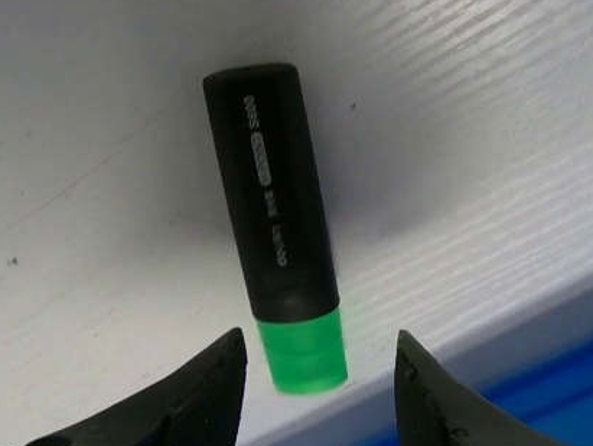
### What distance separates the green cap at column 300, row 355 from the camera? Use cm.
I'd say 18 cm.

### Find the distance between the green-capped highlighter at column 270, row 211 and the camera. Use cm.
Roughly 15 cm from the viewpoint.

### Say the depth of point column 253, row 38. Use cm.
I'd say 15 cm.

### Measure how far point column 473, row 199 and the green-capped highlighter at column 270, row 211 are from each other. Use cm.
Just about 6 cm.

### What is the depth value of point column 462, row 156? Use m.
0.16 m from the camera.

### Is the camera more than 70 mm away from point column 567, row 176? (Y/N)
Y

